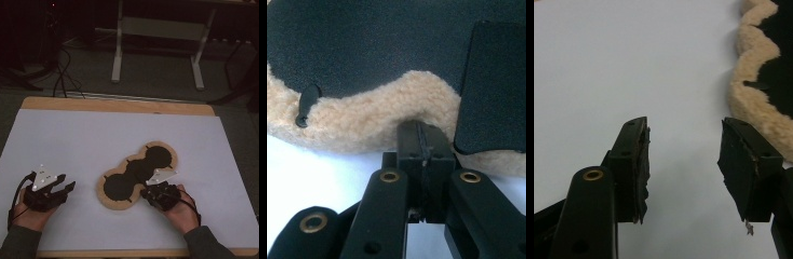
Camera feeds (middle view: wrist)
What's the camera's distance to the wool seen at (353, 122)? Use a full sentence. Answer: Seen from the camera, the wool seen at (353, 122) lies at a depth of 4 in.
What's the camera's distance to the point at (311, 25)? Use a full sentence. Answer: Seen from the camera, the point at (311, 25) lies at a depth of 4 in.
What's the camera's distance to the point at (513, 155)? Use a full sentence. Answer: Seen from the camera, the point at (513, 155) lies at a depth of 4 in.
